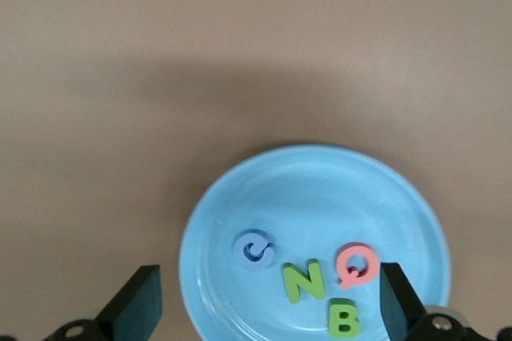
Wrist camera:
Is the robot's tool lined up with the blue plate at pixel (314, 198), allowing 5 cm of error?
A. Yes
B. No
A
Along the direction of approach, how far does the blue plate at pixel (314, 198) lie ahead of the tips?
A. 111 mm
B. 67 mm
A
